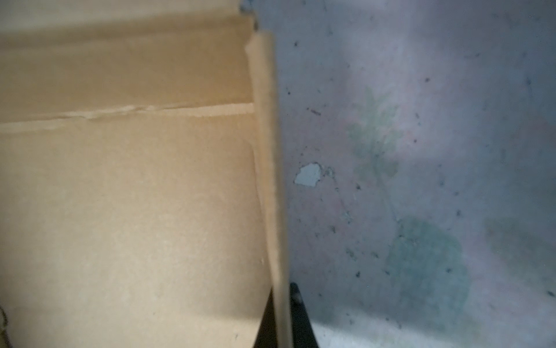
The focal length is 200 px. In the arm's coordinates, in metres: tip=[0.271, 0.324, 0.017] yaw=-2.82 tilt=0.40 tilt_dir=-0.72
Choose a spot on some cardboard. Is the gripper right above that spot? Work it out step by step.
Cardboard: at (143, 242)
Where the gripper would land: (282, 288)
Error right in the image ≈ -0.066 m
Error up in the image ≈ 0.023 m
Image right, in the arm's axes = (cos(yaw), sin(yaw)) = (cos(-2.82), sin(-2.82)) = (-0.949, -0.316)
Image up, in the arm's axes = (-sin(yaw), cos(yaw)) = (0.316, -0.949)
Move = error right × image right + error up × image up = -0.066 × (-0.949, -0.316) + 0.023 × (0.316, -0.949) = (0.070, -0.001) m
Goal = tip + move = (0.271, 0.324) + (0.070, -0.001) = (0.341, 0.323) m
Length of the move = √(0.070² + (-0.001)²) = 0.070 m
Lined up (within 0.02 m)? 0.070 ≥ 0.02, so no
